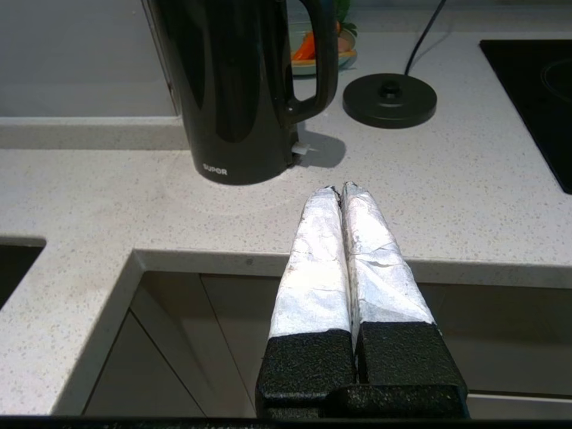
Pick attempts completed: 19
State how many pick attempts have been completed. 19 pick attempts
Estimate the camera's range to the point at (135, 277). approx. 43.1 cm
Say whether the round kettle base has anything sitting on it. The round kettle base is empty.
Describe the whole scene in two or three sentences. A kitchen counter with a pale speckled top holds a dark kettle, its separate round base and a bowl of food behind the kettle. Part of a dark cooktop is visible on the right, and there are cabinets below the counter. The gripper's two fingers, wrapped in silvery material, reach in from the bottom.
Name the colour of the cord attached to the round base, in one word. Black
Which object, the point at (2, 393) or the point at (341, 177), has more distance to the camera? the point at (341, 177)
